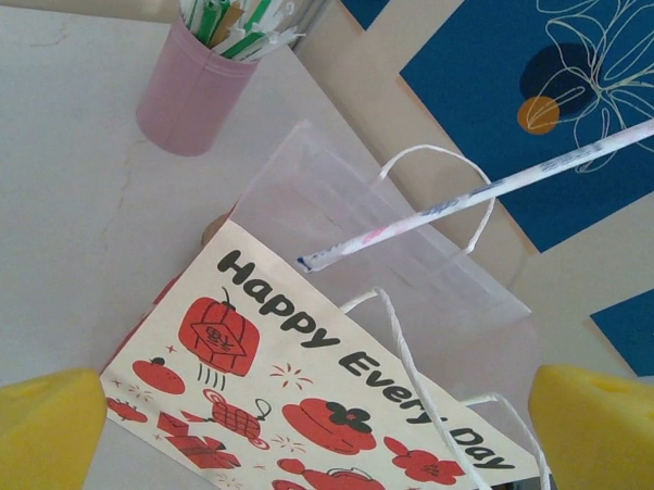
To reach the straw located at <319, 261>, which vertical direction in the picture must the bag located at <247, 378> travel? up
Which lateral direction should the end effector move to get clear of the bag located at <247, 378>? right
